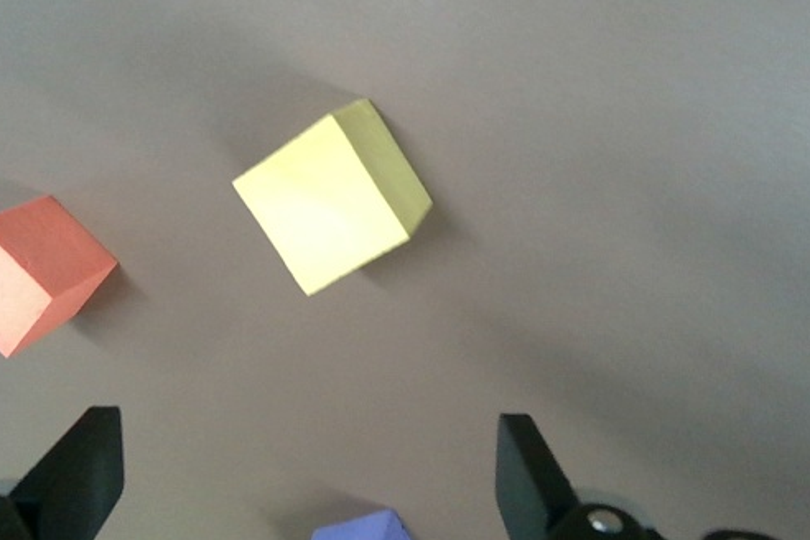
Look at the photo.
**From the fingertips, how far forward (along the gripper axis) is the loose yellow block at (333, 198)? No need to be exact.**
5 in

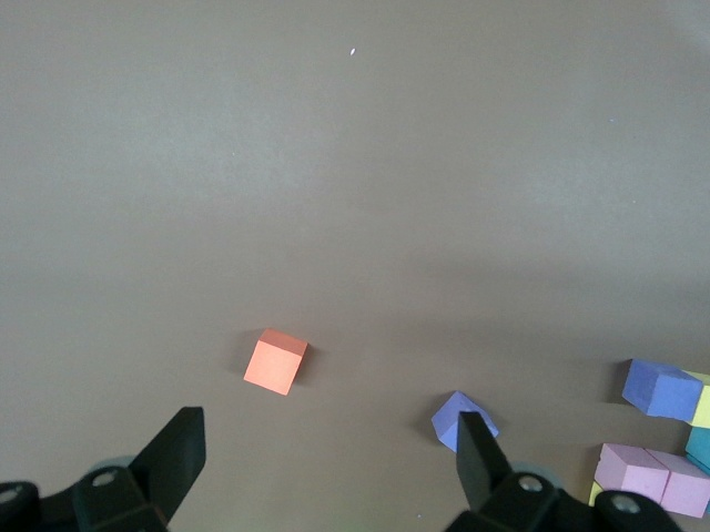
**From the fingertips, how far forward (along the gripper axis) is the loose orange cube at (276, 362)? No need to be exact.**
16 in

